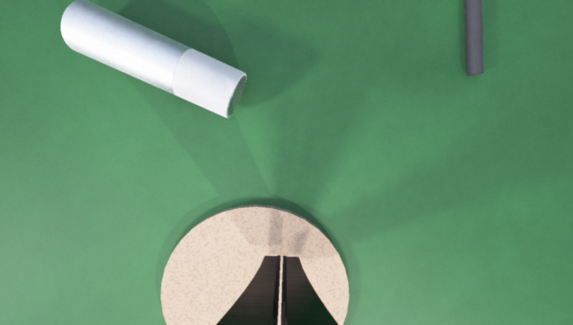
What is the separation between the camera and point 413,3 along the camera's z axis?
12.0 cm

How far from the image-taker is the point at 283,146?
0.417 feet

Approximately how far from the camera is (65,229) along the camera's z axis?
0.130 meters

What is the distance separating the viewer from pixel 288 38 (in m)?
0.121

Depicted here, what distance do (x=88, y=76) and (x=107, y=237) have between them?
79mm

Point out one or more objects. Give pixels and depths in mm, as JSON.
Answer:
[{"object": "coaster", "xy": [237, 256], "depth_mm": 129}, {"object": "battery", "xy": [152, 57], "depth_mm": 101}]

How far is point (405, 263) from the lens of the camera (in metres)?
0.136

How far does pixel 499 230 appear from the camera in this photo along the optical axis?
0.135 metres

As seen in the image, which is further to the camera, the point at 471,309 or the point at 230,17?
the point at 471,309

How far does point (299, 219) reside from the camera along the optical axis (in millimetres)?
128

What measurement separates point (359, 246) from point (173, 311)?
10.1 centimetres

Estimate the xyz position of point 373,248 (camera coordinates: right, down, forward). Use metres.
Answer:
(0.045, 0.045, 0.135)

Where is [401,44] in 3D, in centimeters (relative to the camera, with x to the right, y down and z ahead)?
(5.5, -5.6, 12.3)

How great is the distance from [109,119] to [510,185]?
0.203 meters

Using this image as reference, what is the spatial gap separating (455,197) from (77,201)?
19.1 centimetres

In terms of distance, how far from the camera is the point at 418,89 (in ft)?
0.411
